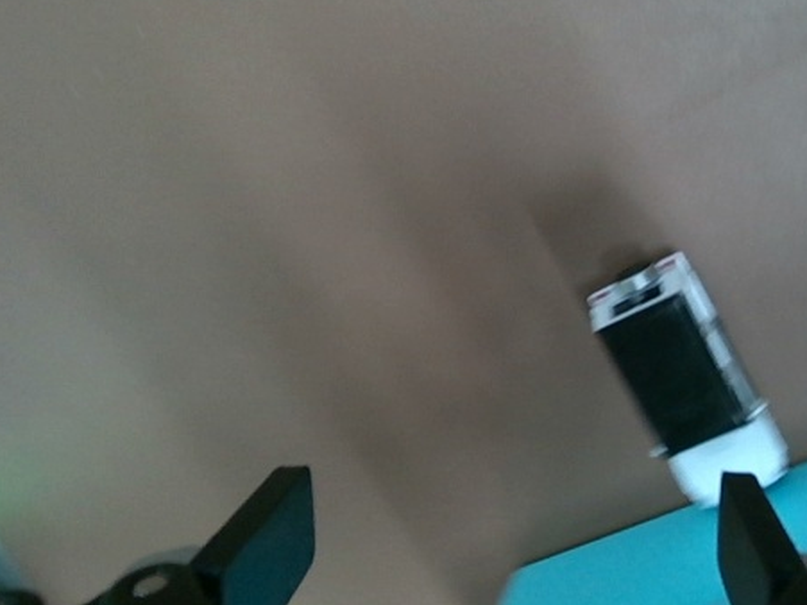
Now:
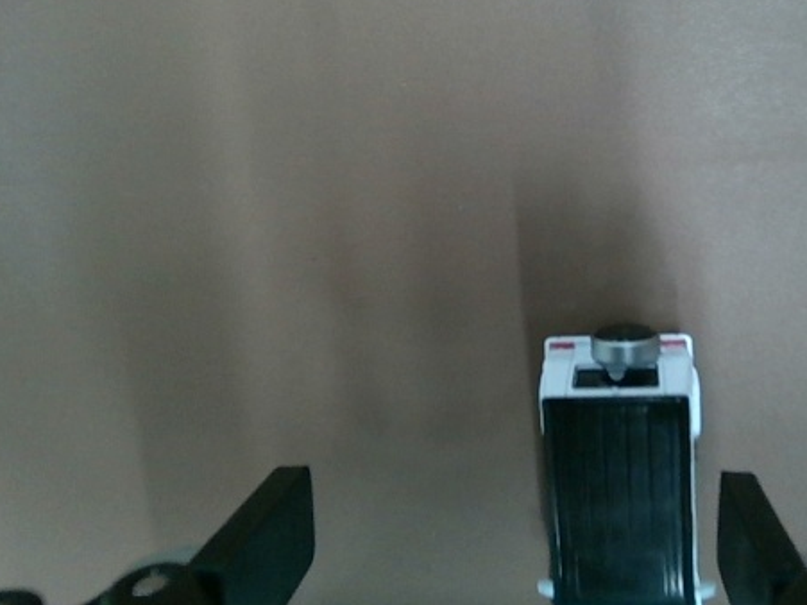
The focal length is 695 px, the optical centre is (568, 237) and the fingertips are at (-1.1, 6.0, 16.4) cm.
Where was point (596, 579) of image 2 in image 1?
[676, 428]
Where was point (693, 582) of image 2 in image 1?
[746, 405]
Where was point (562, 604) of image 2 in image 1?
[669, 455]
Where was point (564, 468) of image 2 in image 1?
[628, 369]
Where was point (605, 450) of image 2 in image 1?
[647, 346]
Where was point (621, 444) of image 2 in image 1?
[655, 338]
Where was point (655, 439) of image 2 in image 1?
[674, 326]
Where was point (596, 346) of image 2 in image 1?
[620, 286]
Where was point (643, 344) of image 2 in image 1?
[647, 271]
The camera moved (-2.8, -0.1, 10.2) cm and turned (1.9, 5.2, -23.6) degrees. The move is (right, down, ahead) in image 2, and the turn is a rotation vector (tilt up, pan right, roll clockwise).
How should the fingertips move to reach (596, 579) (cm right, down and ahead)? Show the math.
In image 1: (676, 428)
Lens distortion: small
Without the rotation = (676, 428) rotated by (-1.9, -5.2, 23.6) degrees = (524, 466)
Parallax in y = 466 - 579 = -113 px
Pixels from centre = 466 - 237 = 229 px
Depth = (focal length · move down - pixels from centre · move ahead) / parallax = (695 · (-0.1) - 229 · 10.2) / (-113) = (-69.5 - 2335.8) / (-113) = -2405.3 / (-113) = 21.3 cm
Right of the camera = (x - centre x) · depth / focal length = (596 - 568) · 21.3 / 695 = 0.9 cm
Down from the camera = (y - centre y) · depth / focal length = (579 - 237) · 21.3 / 695 = 10.5 cm
Offset = (right, down, depth) - fingertips = (0.9, 10.5, 21.3) - (-1.1, 6.0, 16.4) = (2.0, 4.5, 4.9) cm
Between the fingers? no
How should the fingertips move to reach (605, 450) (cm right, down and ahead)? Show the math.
In image 1: (647, 346)
Lens distortion: small
Without the rotation = (647, 346) rotated by (-1.9, -5.2, 23.6) degrees = (531, 379)
Parallax in x = 531 - 605 = -74 px
Pixels from centre = 531 - 568 = -37 px
Depth = (focal length · move right - pixels from centre · move ahead) / parallax = (695 · (-2.8) - (-37) · 10.2) / (-74) = (-1946 - (-377.4)) / (-74) = -1568.6 / (-74) = 21.2 cm
Right of the camera = (x - centre x) · depth / focal length = (605 - 568) · 21.2 / 695 = 1.1 cm
Down from the camera = (y - centre y) · depth / focal length = (450 - 237) · 21.2 / 695 = 6.5 cm
Offset = (right, down, depth) - fingertips = (1.1, 6.5, 21.2) - (-1.1, 6.0, 16.4) = (2.2, 0.5, 4.8) cm
Between the fingers? no
